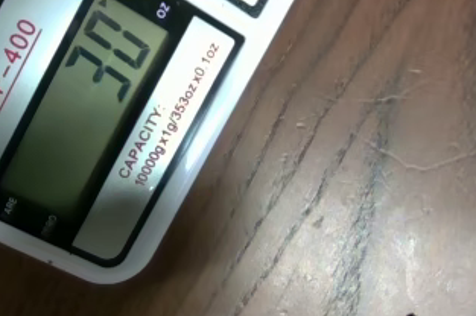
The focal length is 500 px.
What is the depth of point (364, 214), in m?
0.150
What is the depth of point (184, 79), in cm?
12.4
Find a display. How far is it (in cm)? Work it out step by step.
Location: (96, 84)
Endpoints: (38, 204), (134, 12)
Size in the image = √((134 - 38)² + (204 - 12)²) = 215 px
Real size ≈ 5.2 cm
Depth = focal length · real size / size in the image = 500 · 5.2 / 215 = 12.1 cm
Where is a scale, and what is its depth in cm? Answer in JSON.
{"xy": [15, 81], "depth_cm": 11.6}
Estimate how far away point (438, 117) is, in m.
0.148
